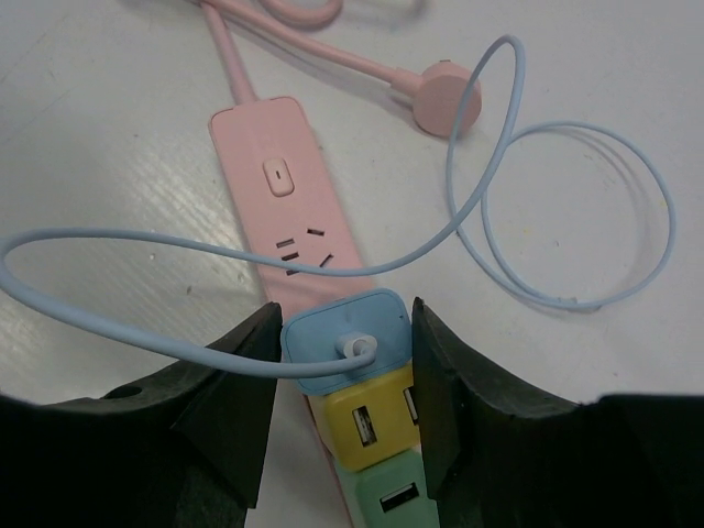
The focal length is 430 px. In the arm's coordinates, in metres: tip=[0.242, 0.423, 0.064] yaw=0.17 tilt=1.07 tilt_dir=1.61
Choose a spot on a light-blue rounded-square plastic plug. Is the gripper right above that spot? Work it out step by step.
Light-blue rounded-square plastic plug: at (341, 369)
Where the gripper would land: (345, 315)
Error right in the image: about -0.005 m
Error up in the image: about -0.016 m
Image right, in the arm's axes = (cos(yaw), sin(yaw)) = (cos(0.17), sin(0.17)) = (0.986, 0.169)
Image up, in the arm's axes = (-sin(yaw), cos(yaw)) = (-0.169, 0.986)
Move = error right * image right + error up * image up = -0.005 * (0.986, 0.169) + (-0.016) * (-0.169, 0.986) = (-0.002, -0.017) m
Target = tip + move = (0.242, 0.423) + (-0.002, -0.017) = (0.240, 0.406) m
Distance to move = sqrt((-0.002)^2 + (-0.017)^2) = 0.017 m
Lined up (within 0.02 m)? 0.017 < 0.02, so yes
